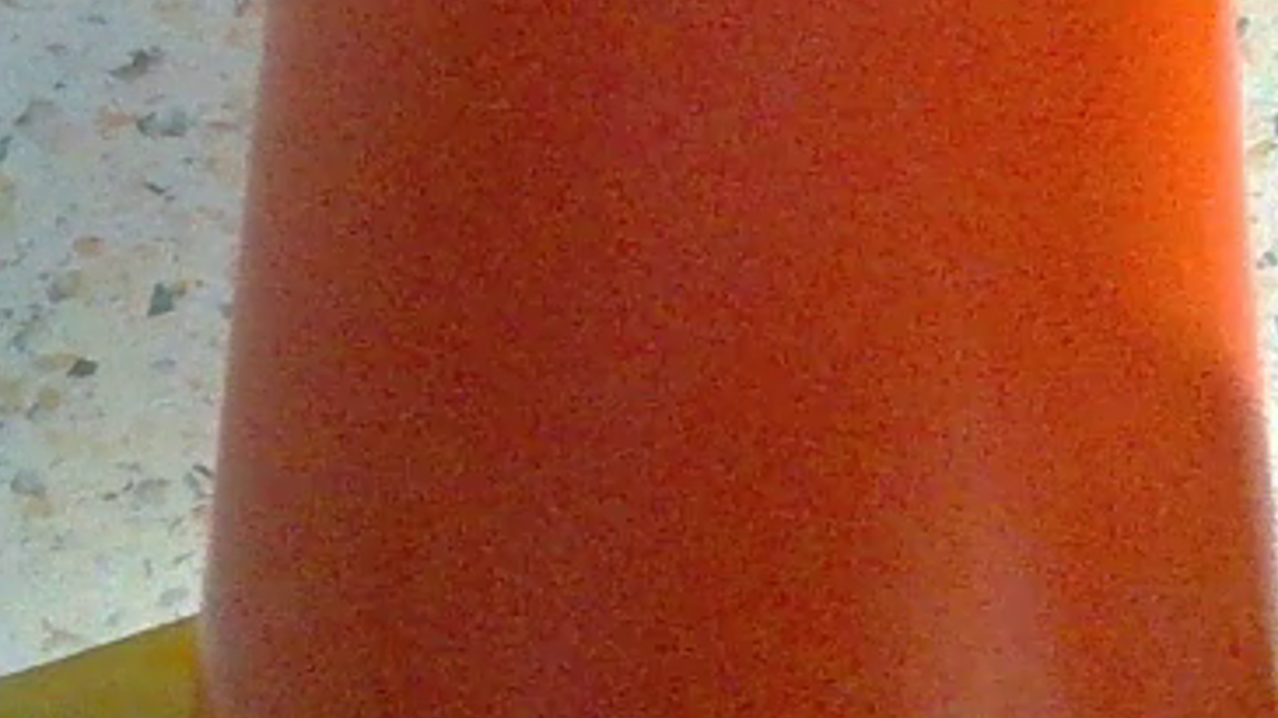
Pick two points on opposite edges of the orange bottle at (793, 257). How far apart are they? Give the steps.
True size ~ 4.6 cm
Endpoints: (243, 257), (1248, 257)
Size in the image = 1248 - 243 = 1005 px
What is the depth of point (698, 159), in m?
0.051
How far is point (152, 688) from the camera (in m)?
0.071
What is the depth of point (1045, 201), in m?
0.055
